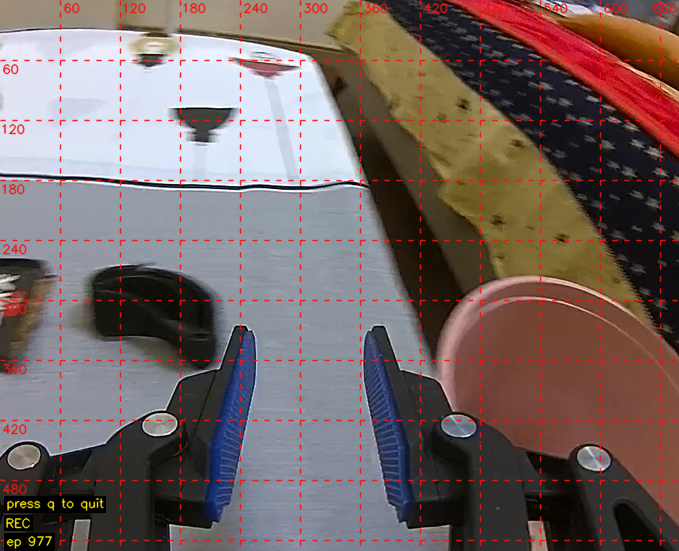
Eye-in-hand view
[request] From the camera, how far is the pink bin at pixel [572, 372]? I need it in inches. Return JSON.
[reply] {"estimate_in": 14.0}
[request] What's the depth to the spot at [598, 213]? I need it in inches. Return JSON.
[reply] {"estimate_in": 15.3}
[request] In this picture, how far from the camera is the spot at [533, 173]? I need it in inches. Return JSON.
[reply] {"estimate_in": 18.6}
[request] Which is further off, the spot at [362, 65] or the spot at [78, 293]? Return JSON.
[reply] {"estimate": "spot at [362, 65]"}
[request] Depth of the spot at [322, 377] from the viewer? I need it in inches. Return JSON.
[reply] {"estimate_in": 8.3}
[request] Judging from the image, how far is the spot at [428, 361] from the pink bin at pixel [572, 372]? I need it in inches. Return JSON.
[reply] {"estimate_in": 8.0}
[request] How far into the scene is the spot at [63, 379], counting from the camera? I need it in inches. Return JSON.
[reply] {"estimate_in": 6.8}
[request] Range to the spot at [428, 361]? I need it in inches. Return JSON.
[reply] {"estimate_in": 9.1}
